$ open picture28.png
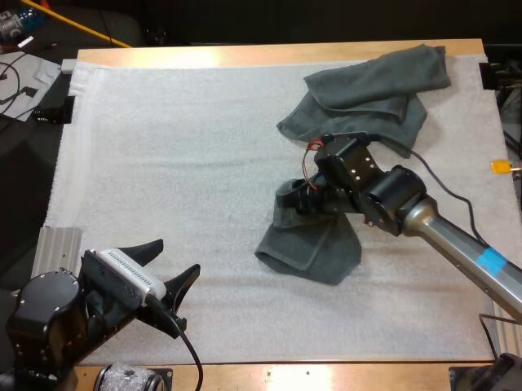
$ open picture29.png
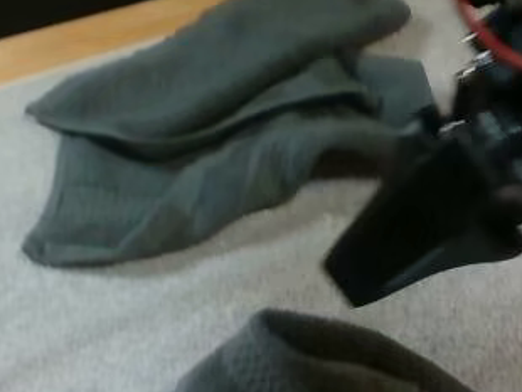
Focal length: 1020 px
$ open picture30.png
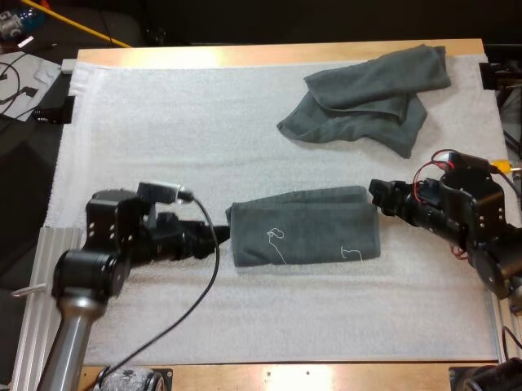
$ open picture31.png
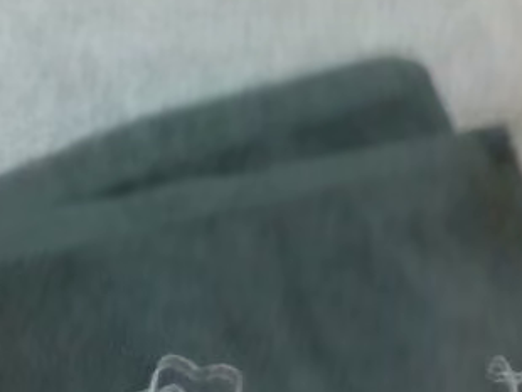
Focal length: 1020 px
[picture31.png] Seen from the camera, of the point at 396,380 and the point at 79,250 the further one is the point at 396,380.
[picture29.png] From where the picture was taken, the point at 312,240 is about 55.2 centimeters away.
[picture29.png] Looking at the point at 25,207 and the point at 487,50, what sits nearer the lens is the point at 487,50.
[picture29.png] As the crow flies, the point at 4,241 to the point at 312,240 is 16.0 centimeters.
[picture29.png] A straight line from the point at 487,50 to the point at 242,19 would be 33.8 centimeters long.
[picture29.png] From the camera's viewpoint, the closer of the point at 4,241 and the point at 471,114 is the point at 471,114.
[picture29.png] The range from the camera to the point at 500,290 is 54.0 centimeters.
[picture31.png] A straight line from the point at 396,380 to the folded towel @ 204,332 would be 7.8 centimeters long.
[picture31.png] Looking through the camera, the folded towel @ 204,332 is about 32.2 centimeters away.
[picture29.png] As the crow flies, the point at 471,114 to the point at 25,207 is 30.2 centimeters.
